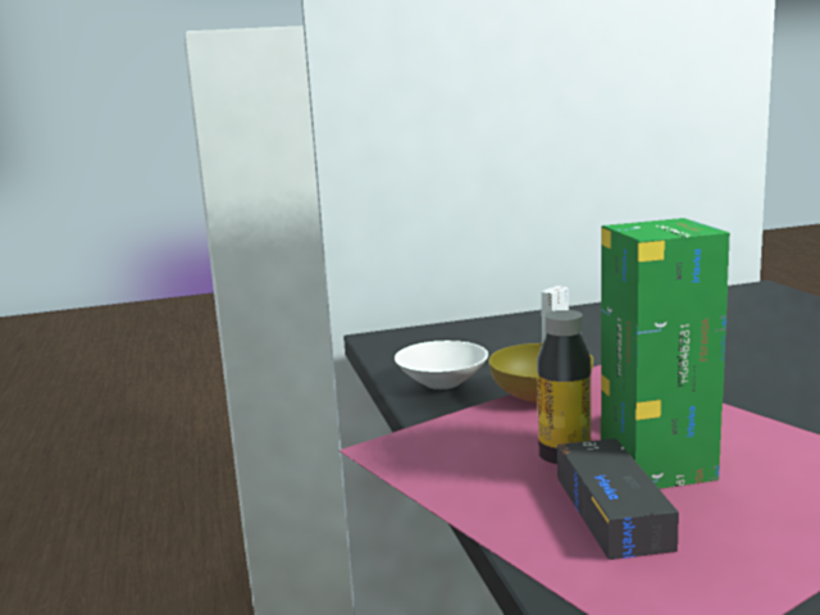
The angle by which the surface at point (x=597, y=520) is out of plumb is 0 deg.
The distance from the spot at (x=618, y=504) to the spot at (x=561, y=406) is 13 centimeters.
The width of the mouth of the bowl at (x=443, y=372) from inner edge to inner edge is 9 centimeters.
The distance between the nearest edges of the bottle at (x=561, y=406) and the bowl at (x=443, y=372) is 14 centimeters.
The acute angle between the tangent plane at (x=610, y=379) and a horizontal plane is 90 deg.
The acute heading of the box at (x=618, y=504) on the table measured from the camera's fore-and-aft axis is 6 deg.
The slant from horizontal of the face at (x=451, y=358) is 44 deg.
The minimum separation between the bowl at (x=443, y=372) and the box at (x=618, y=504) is 20 centimeters.
